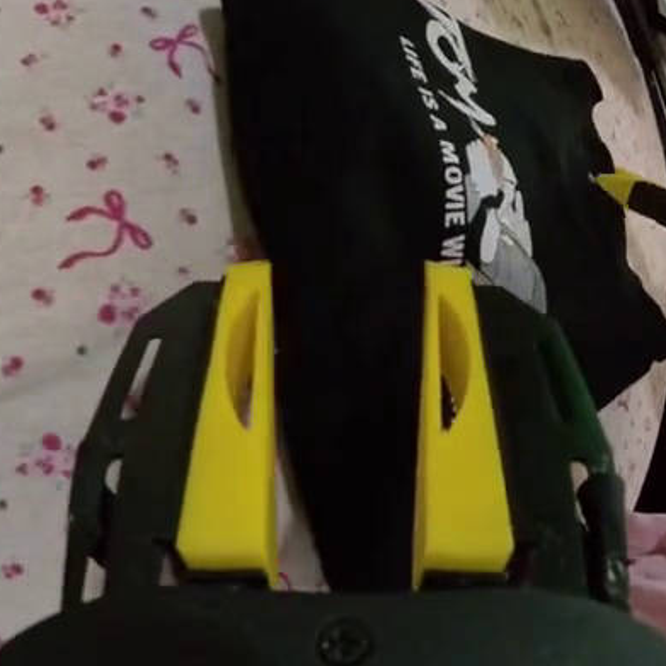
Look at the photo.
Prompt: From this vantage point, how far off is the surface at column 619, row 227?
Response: Approx. 39.3 cm.

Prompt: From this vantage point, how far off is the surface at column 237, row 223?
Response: Approx. 19.6 cm.

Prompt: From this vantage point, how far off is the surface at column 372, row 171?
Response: Approx. 19.2 cm.

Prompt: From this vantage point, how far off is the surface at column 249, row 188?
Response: Approx. 19.7 cm.

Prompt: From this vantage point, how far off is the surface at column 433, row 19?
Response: Approx. 23.0 cm.

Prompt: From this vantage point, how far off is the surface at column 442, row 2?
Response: Approx. 30.8 cm.

